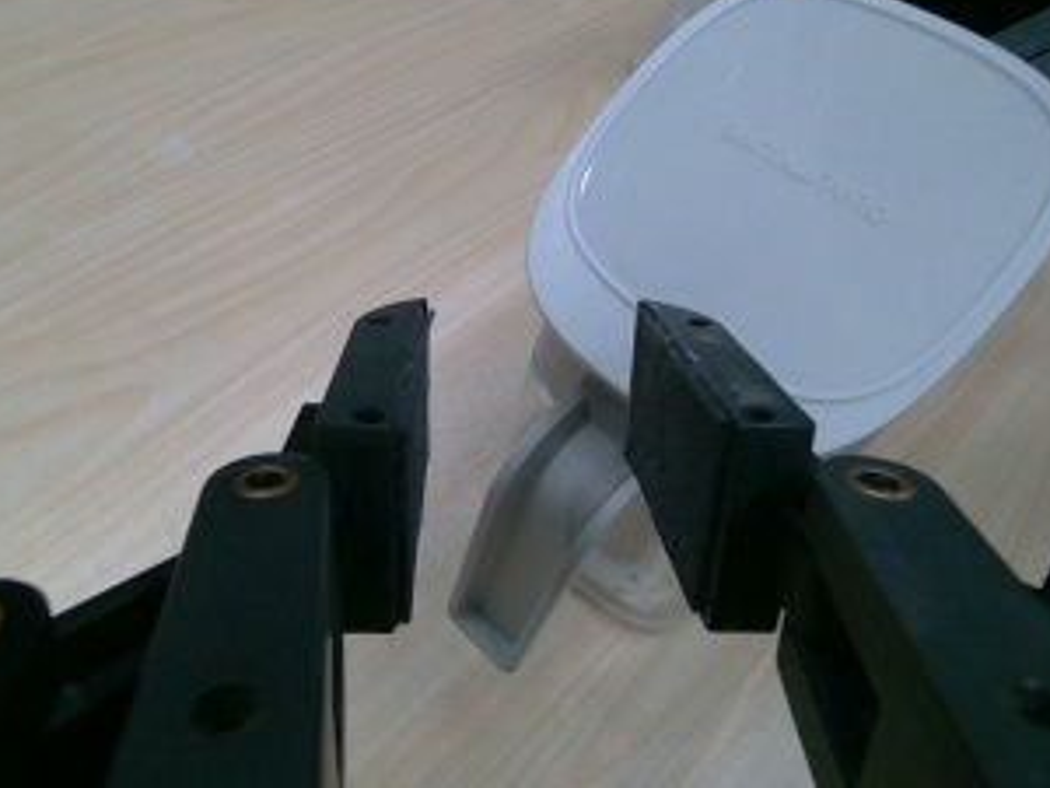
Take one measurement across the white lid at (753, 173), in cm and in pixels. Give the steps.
True size ≈ 7.3 cm
Edges: (634, 78), (967, 345)
Size in the image = sqrt((967 - 634)^2 + (345 - 78)^2) = 427 px
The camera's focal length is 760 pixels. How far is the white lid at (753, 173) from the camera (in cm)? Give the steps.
Distance from the camera = focal length * true size / size in the image = 760 * 7.3 / 427 = 13.0 cm
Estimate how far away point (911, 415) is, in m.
0.273
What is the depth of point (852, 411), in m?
0.108
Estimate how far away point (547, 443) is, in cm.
14.1
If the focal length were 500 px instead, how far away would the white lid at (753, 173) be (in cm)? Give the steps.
Distance from the camera = focal length * true size / size in the image = 500 * 7.3 / 427 = 8.5 cm
